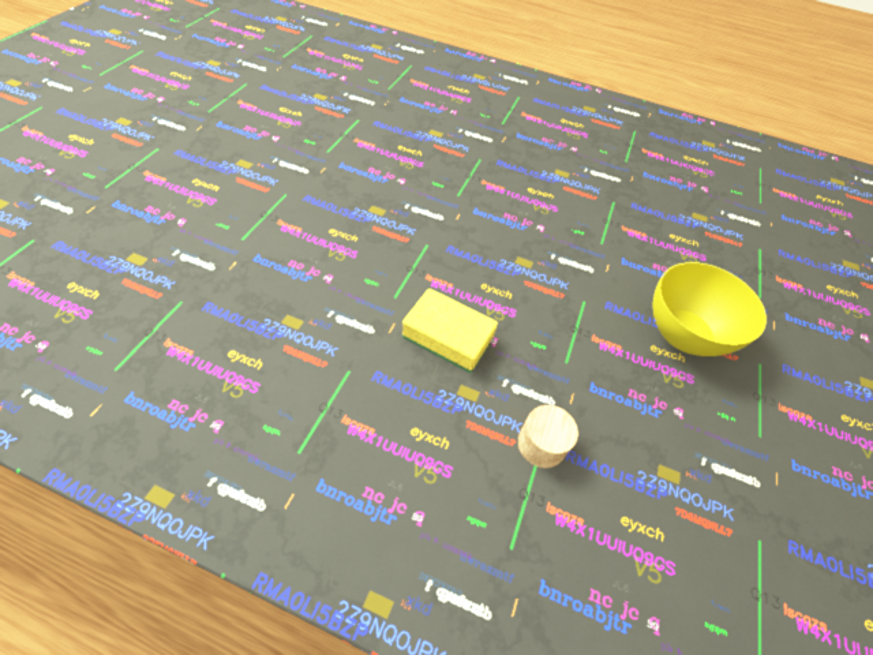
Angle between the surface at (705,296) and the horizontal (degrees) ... 60
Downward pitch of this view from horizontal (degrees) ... 53
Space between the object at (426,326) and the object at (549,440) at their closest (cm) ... 9.6
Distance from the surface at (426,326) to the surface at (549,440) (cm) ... 20.6
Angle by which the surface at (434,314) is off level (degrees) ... 0
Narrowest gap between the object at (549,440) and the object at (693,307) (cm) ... 19.5
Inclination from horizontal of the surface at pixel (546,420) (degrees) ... 0
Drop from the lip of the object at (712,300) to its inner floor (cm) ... 6.8
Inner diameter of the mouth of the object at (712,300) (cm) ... 13.6
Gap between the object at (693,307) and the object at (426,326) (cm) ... 21.5
